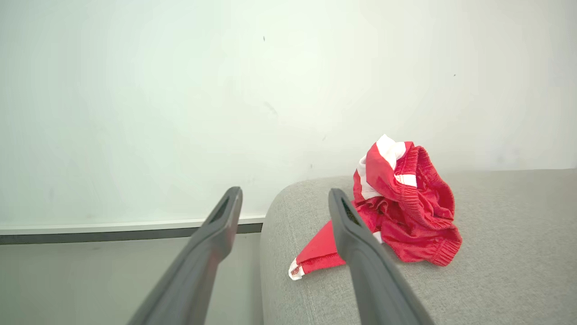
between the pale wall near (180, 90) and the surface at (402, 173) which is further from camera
the pale wall near (180, 90)

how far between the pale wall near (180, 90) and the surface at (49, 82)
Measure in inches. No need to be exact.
That's roughly 11 in.

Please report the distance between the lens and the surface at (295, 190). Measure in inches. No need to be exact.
Roughly 17 in.

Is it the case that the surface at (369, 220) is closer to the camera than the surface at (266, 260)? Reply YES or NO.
YES.

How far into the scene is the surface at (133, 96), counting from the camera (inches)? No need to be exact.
Roughly 20 in.

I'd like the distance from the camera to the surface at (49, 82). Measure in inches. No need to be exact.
19 in from the camera.

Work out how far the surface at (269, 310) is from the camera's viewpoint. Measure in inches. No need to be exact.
It's 12 in away.

